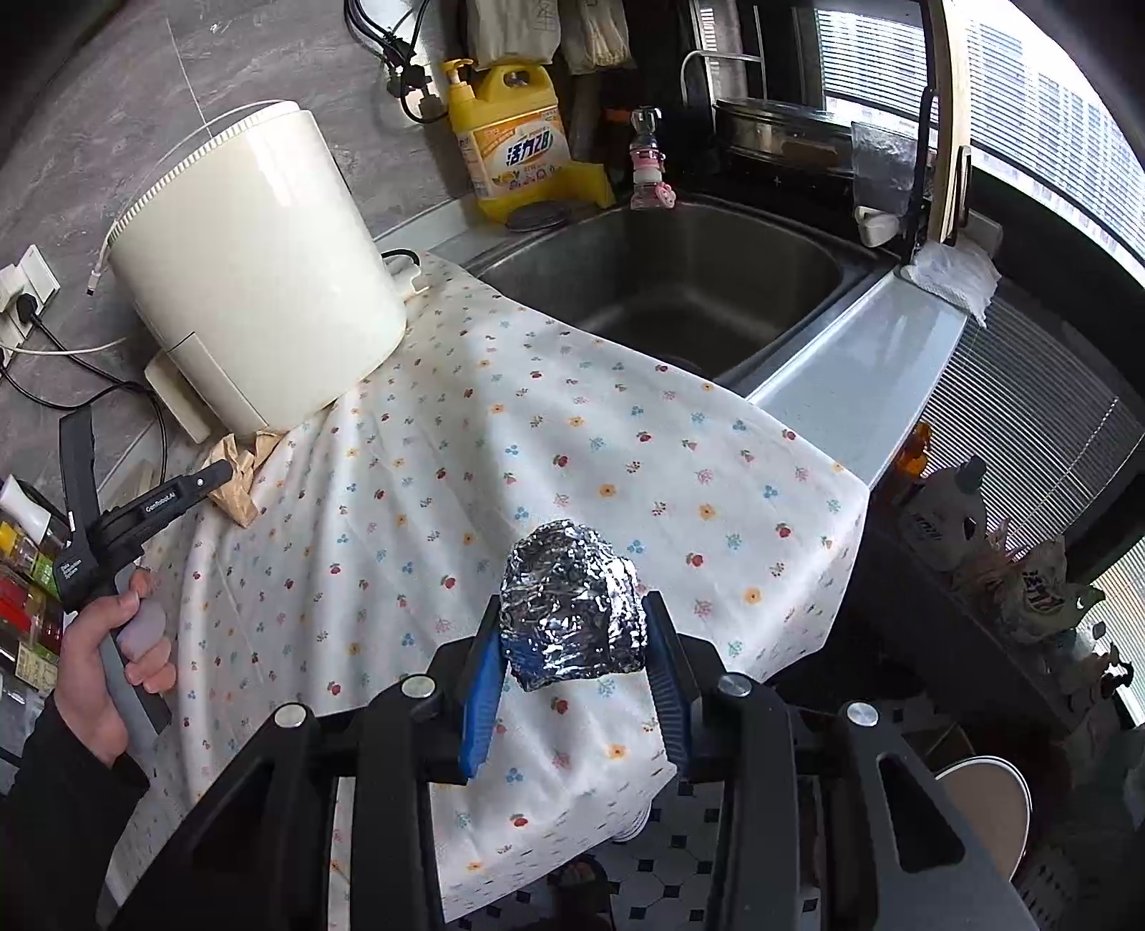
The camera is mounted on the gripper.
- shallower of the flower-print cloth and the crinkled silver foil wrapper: The crinkled silver foil wrapper.
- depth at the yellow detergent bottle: 40 cm.
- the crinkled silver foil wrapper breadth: 3 cm.
